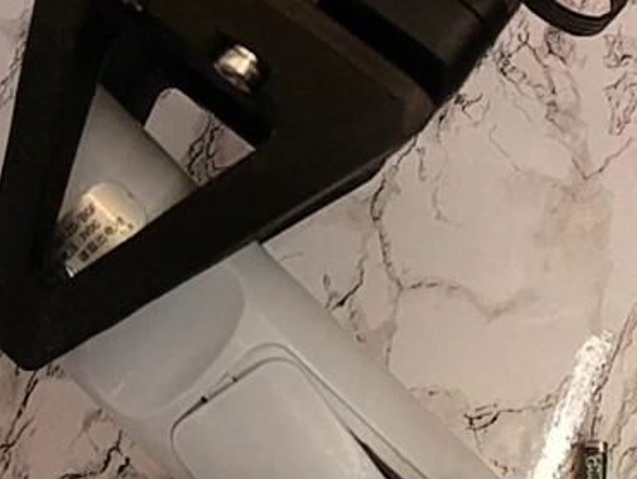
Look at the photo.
<question>How much distance separates the camera from point 203,460 (cm)?</question>
<answer>9.6 cm</answer>
<question>Compute the norm of the vector from point 378,388 to point 141,248. Give it in cm.</question>
<answer>4.8 cm</answer>
<question>Order point 179,112 and point 378,388 by distance to the camera: which is closest?</question>
<answer>point 378,388</answer>
<question>How much farther than point 387,60 is point 483,148 from the camera (cm)?</question>
<answer>16.8 cm</answer>
<question>What's the depth of point 351,447 in this frame (cm)?</question>
<answer>9.7 cm</answer>
<question>How far would I have to move to get from point 179,112 to point 387,60 in a straight line (cm)?</question>
<answer>18.8 cm</answer>
